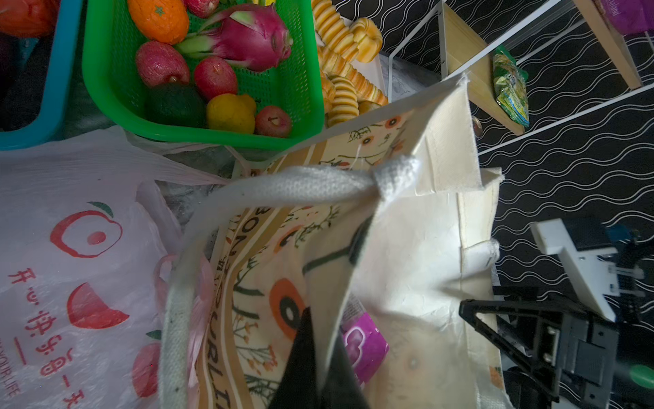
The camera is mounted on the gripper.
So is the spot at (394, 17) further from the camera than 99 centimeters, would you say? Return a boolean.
false
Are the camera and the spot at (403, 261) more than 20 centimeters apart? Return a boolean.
true
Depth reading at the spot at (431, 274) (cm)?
It's 26.1 centimeters away.
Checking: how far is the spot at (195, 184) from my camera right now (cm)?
Maybe 32.6 centimeters.
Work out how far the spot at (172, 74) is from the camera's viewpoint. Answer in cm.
It's about 29.3 centimeters away.
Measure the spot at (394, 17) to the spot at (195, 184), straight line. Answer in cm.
Around 58.4 centimeters, point to point.
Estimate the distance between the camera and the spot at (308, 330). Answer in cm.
I'd estimate 7.9 centimeters.
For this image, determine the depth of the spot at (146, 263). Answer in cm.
Roughly 28.0 centimeters from the viewpoint.
